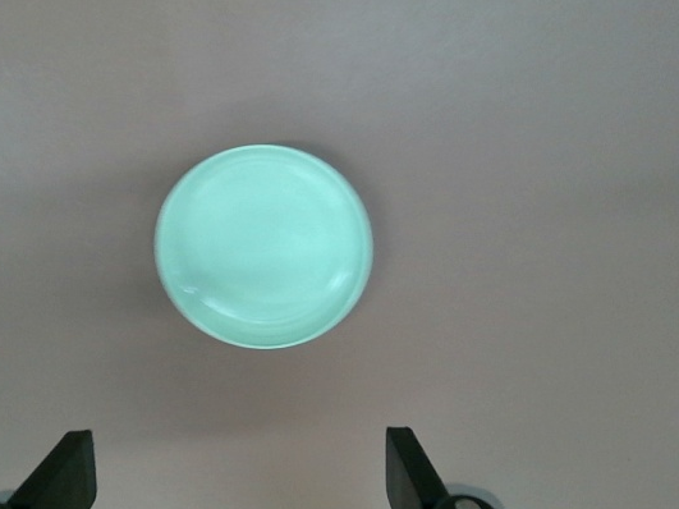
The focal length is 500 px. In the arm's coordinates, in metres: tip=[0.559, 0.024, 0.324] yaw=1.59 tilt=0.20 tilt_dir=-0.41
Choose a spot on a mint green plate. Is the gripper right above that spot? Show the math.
Mint green plate: at (265, 235)
Going straight down, the gripper lands at: (285, 221)
Offset right in the image ≈ -0.019 m
Offset up in the image ≈ -0.014 m
Image right, in the arm's axes = (cos(yaw), sin(yaw)) = (cos(1.59), sin(1.59)) = (-0.019, 1.000)
Image up, in the arm's axes = (-sin(yaw), cos(yaw)) = (-1.000, -0.019)
Move = offset right * image right + offset up * image up = -0.019 * (-0.019, 1.000) + (-0.014) * (-1.000, -0.019) = (0.014, -0.019) m
Target = tip + move = (0.559, 0.024) + (0.014, -0.019) = (0.573, 0.005) m
Length of the move = sqrt(0.014^2 + (-0.019)^2) = 0.024 m
Lined up (within 0.02 m)? 0.024 >= 0.02, so no
